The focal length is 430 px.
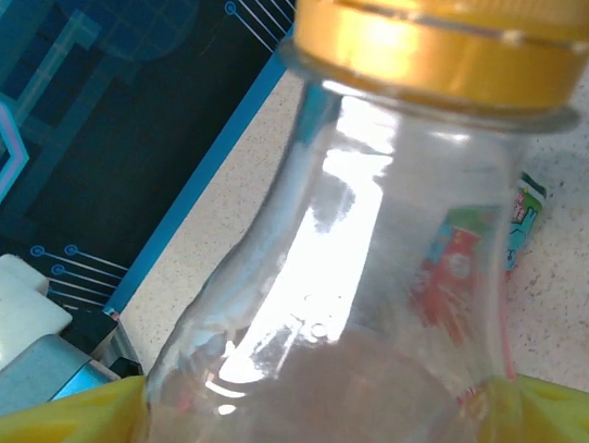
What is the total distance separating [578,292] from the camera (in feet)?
0.955

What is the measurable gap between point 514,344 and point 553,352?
0.086 feet

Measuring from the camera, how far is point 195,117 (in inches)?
26.41

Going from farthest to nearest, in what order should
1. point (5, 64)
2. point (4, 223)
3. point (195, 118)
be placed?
point (195, 118) > point (4, 223) > point (5, 64)

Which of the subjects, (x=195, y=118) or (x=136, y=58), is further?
(x=195, y=118)

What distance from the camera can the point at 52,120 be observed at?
56.8 centimetres

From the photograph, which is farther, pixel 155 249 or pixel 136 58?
pixel 155 249

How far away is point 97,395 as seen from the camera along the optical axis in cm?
8.1

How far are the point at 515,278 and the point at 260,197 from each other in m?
0.329

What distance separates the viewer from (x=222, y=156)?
0.670 m

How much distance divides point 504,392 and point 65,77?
24.38 inches

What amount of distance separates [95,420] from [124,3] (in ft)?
1.983

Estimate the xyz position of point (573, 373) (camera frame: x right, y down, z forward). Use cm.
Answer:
(19.0, 10.3, 27.4)

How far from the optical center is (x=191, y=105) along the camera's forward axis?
0.661 meters

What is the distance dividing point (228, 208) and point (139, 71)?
22.5 cm

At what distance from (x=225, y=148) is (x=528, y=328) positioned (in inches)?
19.70

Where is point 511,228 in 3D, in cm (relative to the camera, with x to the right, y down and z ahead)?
(15.4, 0.5, 29.3)

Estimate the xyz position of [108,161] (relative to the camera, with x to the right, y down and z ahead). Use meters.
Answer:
(-0.267, -0.085, 0.627)

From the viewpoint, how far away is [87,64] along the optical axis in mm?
564

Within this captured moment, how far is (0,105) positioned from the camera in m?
0.532

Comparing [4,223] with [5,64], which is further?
[4,223]

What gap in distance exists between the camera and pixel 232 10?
2.088 ft

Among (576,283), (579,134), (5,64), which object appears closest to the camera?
(576,283)
